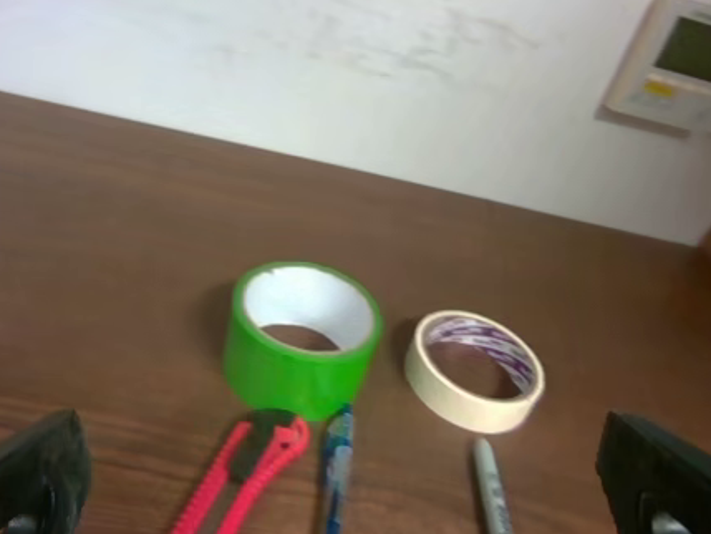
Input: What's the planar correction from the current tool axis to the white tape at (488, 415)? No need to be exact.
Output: 8cm right and 16cm down
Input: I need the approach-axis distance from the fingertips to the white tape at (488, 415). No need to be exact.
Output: around 18cm
